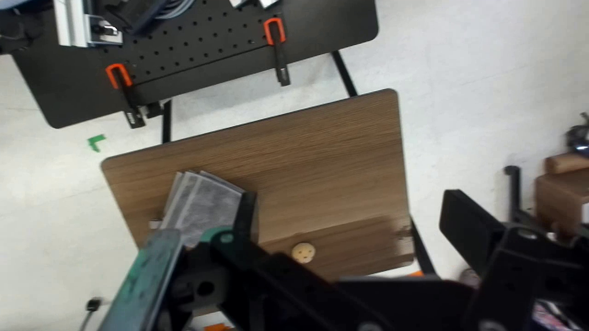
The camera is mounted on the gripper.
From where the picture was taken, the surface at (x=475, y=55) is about 142.4 centimeters away.
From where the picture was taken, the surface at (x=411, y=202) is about 166.1 centimeters away.
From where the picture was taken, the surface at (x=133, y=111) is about 56.4 centimeters away.
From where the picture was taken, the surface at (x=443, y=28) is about 137.3 centimeters away.
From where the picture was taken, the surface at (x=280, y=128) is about 68.9 centimeters away.
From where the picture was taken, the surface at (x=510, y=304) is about 7.6 centimeters away.
